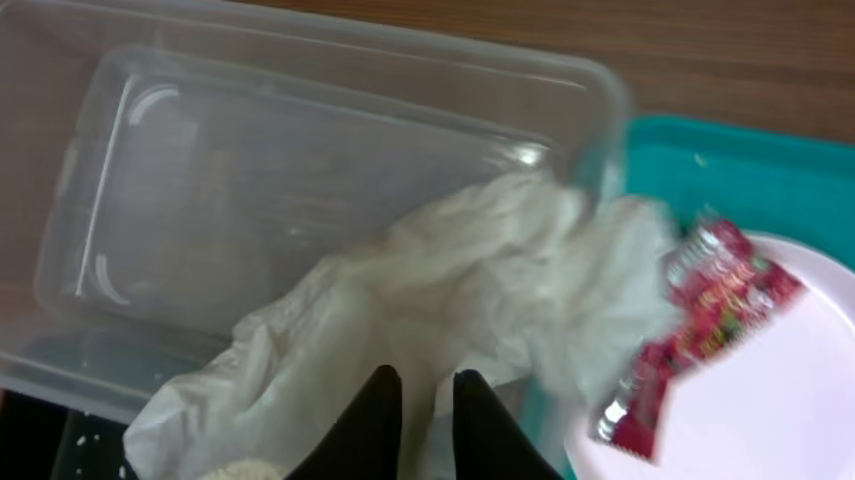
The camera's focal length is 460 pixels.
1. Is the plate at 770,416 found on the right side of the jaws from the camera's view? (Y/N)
Y
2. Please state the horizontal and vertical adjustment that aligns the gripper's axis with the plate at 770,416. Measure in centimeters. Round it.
Aligning the claw with the plate at 770,416 in the end effector's frame takes 19 centimeters right and 14 centimeters down.
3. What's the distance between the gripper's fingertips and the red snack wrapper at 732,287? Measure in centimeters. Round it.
The fingertips are 22 centimeters from the red snack wrapper at 732,287.
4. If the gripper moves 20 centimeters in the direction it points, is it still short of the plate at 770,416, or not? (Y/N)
N
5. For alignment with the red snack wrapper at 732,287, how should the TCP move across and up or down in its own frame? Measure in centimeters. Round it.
In gripper coordinates, pointing the fingers straight at the red snack wrapper at 732,287 calls for a shift of 16 centimeters right and 6 centimeters down.
